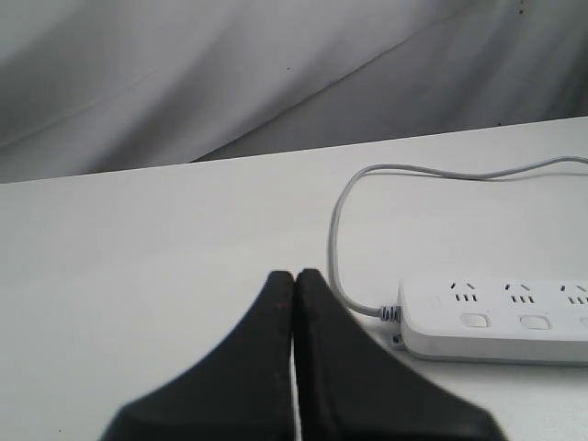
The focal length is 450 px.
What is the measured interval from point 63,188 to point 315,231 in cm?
38.5

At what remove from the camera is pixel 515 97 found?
1111 mm

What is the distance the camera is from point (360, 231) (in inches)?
19.50

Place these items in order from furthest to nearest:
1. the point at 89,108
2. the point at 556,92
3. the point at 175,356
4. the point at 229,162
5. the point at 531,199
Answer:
the point at 556,92
the point at 89,108
the point at 229,162
the point at 531,199
the point at 175,356

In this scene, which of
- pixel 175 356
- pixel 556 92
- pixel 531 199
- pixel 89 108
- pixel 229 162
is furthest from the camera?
pixel 556 92

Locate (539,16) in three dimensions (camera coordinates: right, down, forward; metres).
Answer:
(0.554, -0.410, 1.023)

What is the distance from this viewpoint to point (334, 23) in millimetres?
927

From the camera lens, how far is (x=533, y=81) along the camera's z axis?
3.603 ft

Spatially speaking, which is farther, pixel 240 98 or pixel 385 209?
pixel 240 98

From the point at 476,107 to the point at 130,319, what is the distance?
97.4cm

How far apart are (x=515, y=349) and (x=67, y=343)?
349mm

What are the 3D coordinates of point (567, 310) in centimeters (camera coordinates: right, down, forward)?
(20.0, 8.1, 33.2)

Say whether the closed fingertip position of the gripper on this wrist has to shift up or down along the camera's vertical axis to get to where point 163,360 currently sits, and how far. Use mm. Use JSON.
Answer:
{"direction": "down", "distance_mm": 93}

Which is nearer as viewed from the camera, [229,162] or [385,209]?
[385,209]

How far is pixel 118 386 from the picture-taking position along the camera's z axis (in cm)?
33.7

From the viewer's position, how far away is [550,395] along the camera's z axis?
296 millimetres

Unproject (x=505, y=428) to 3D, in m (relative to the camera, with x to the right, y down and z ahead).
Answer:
(0.132, 0.141, 0.281)

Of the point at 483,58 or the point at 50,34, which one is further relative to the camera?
the point at 483,58

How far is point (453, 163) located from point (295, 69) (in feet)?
1.455

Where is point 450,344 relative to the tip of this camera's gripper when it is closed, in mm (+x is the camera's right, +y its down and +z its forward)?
(111, 70, 203)

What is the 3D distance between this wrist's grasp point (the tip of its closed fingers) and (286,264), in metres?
0.334

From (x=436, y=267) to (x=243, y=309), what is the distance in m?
0.187

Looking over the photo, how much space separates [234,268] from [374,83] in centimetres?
69.1

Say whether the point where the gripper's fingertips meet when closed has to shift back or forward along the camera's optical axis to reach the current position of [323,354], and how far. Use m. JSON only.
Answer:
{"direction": "back", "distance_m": 0.044}

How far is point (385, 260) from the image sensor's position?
447 mm

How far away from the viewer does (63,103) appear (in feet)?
2.856

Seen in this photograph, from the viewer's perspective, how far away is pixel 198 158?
99.4 cm
